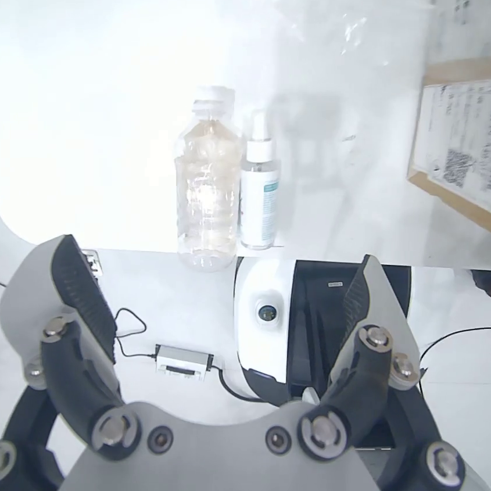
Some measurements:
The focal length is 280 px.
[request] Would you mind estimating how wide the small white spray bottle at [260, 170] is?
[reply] It's about 37 millimeters across.
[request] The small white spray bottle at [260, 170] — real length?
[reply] 140 millimeters end to end.
